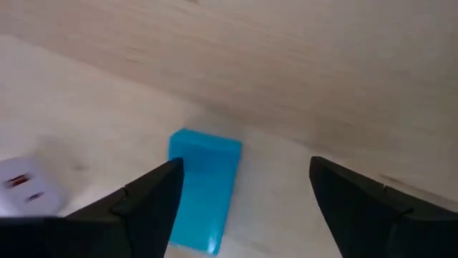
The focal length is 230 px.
How should I move — left/right, up/down — so the gripper aims at the flat teal rectangular block located at (x=204, y=190)?
That's 0.022 metres to the left and 0.013 metres down.

Along the gripper's pointing direction, how far is the fingertip plane from the small white plug-in charger located at (x=21, y=188)?
It's 0.020 metres.

To point the jaws dead-on at the small white plug-in charger located at (x=21, y=188), how much should they move horizontally and vertically in the tool frame?
Move 0.134 metres to the left and 0.026 metres down.

